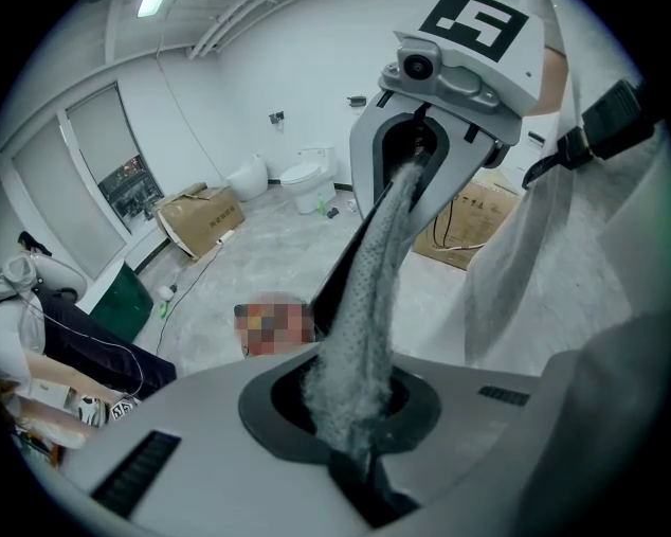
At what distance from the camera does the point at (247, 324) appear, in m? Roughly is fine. Depth: 0.5m.
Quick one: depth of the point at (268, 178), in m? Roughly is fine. The point at (268, 178) sits about 2.6m away.
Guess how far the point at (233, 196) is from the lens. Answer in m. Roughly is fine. Roughly 1.6m from the viewpoint.
